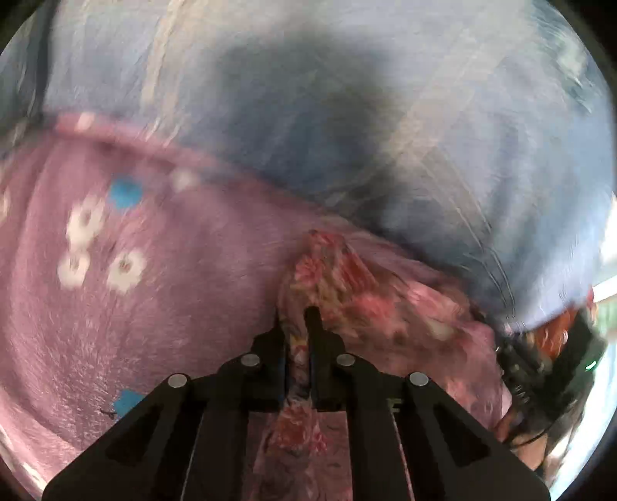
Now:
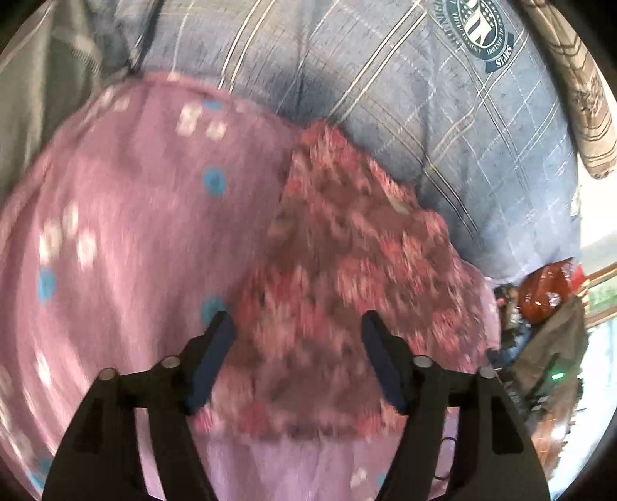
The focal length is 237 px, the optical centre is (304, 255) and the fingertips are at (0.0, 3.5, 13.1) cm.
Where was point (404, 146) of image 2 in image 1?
[463, 229]
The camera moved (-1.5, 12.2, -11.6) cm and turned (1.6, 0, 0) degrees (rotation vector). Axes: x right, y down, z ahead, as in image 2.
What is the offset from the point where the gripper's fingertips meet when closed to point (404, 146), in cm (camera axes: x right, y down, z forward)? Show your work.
Same point in image 1: (463, 229)
Lens distortion: too large to triangulate
Depth ≈ 25.3 cm
Right of the camera ≈ 12.4 cm
Down from the camera ≈ -13.6 cm
Offset = (right, down, depth) − fingertips = (12.4, -13.6, 25.3) − (0.0, 3.5, 13.1) = (12.4, -17.1, 12.2) cm
Between the fingers? no
